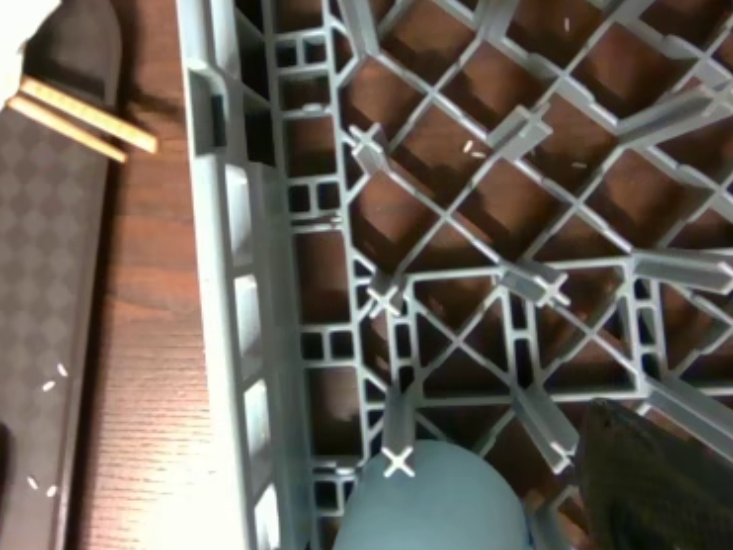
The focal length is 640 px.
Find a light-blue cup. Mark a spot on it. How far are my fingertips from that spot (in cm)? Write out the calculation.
Where the fingertips would meet: pixel (281, 456), depth ≈ 9.5 cm
Light-blue cup: pixel (435, 523), depth ≈ 21.0 cm
Forward = object depth - fingertip depth = 21.0 - 9.5 = 11.5 cm
Right of the fingertips ≈ 5.1 cm
Down from the fingertips ≈ 6.5 cm
Distance = √(forward² + right² + down²) = √(11.5² + 5.1² + 6.5²) = 14.2 cm
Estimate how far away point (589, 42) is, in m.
0.268
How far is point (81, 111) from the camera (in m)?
0.309
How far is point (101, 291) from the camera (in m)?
0.327
